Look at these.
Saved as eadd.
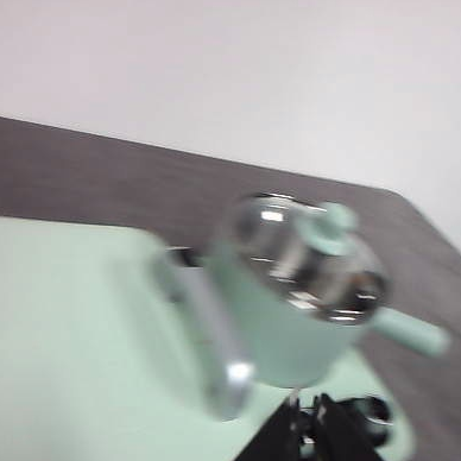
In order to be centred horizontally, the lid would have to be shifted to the left.
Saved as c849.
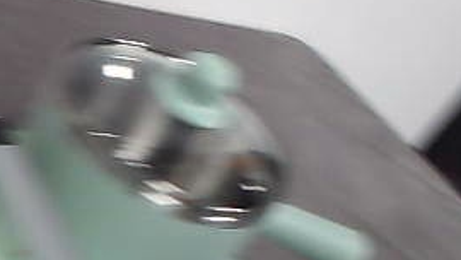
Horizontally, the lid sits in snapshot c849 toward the left.
